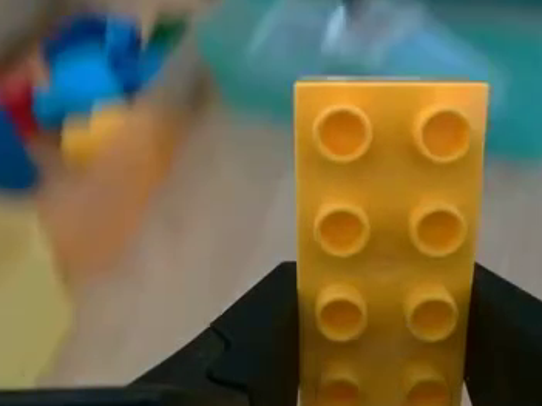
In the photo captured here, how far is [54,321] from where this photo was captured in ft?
0.843

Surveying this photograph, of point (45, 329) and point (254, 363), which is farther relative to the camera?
point (45, 329)

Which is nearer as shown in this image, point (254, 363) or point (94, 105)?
point (254, 363)

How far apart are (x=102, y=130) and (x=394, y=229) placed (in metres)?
0.274

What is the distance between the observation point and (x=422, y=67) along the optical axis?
32.8cm

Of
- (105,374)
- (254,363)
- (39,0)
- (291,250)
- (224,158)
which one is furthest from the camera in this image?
(39,0)

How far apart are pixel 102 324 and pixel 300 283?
0.205 meters

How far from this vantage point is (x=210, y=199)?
1.034ft

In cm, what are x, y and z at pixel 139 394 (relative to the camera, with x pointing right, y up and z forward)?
(-0.9, -1.4, 3.8)

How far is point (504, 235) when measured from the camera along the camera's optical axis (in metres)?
0.274

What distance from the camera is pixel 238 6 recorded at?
0.371 meters

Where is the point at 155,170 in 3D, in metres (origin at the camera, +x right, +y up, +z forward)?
(-0.072, 0.021, 0.326)

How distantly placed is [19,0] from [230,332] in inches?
17.65

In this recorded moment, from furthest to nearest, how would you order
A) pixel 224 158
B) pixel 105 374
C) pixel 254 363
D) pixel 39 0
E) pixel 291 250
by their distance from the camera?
pixel 39 0
pixel 224 158
pixel 291 250
pixel 105 374
pixel 254 363

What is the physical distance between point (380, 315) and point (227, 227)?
8.53 inches

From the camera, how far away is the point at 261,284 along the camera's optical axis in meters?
0.094

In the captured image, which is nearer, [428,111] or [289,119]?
[428,111]

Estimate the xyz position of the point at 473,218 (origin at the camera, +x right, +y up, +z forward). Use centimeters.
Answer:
(3.5, -0.3, 8.2)

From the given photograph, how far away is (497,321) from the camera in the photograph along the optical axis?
7.6 cm

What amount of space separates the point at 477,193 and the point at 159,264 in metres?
0.231

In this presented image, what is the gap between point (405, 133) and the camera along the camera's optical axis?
8.0cm

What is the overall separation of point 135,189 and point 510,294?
0.254 m

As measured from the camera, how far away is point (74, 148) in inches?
12.92
